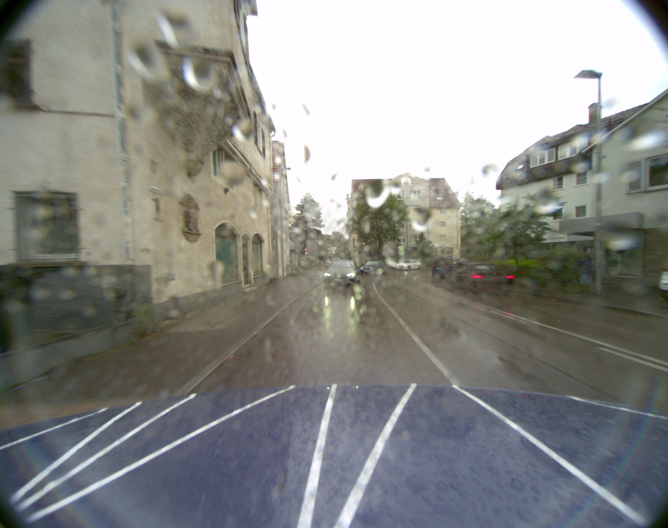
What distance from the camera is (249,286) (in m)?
10.8

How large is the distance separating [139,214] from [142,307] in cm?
180

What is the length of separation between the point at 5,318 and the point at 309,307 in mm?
6267

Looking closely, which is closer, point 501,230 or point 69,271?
point 69,271

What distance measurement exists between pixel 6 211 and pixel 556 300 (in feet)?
49.1

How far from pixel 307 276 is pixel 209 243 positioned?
1427 centimetres

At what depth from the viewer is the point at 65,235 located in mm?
4222

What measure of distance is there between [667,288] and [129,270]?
47.8ft

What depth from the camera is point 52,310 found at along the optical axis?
4.28 metres

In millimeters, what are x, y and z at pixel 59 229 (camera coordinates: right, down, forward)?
(-5037, -675, 4288)

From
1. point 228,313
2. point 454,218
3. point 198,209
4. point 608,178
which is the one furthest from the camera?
point 454,218

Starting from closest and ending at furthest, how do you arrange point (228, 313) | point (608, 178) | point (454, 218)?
point (228, 313), point (608, 178), point (454, 218)

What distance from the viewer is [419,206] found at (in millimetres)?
42986

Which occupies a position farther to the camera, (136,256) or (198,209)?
(198,209)

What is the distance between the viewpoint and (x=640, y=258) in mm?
10572

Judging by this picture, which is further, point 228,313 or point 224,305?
point 224,305

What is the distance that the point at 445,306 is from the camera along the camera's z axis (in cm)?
801

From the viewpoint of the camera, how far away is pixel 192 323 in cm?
594

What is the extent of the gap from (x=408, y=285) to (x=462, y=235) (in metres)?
47.4

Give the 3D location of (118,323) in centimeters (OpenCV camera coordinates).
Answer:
(-399, 104, 432)

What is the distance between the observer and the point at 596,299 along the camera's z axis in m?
8.24

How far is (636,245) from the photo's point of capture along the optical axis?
1099 cm

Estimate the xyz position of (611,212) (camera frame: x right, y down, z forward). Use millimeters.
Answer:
(12997, -2532, 11046)
